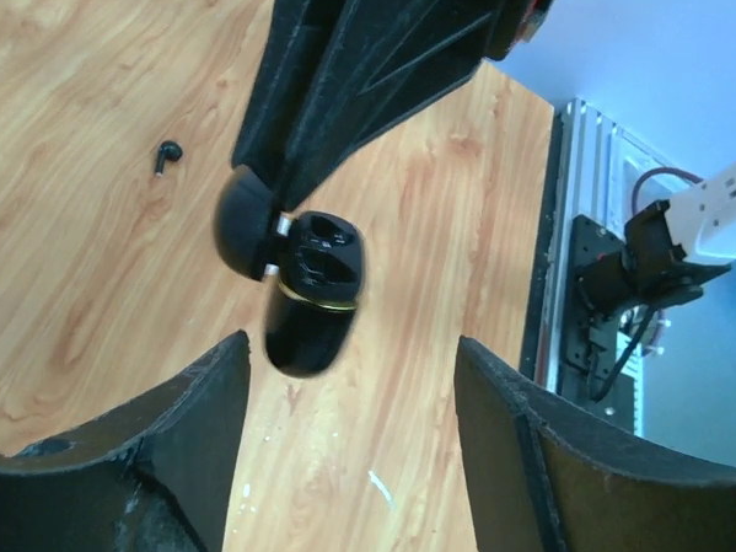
Of the surface at (320, 544) and the surface at (729, 358), is the latter farther from the camera? Return a boolean.

True

Of the surface at (166, 100) and the surface at (478, 192), is the latter farther from the camera? Return a boolean.

True

Of the surface at (380, 303) and the surface at (538, 279), is the latter farther from the camera? Return a boolean.

True

Less than 4 centimetres from the camera: is that where the surface at (167, 536) is? Return a boolean.

False

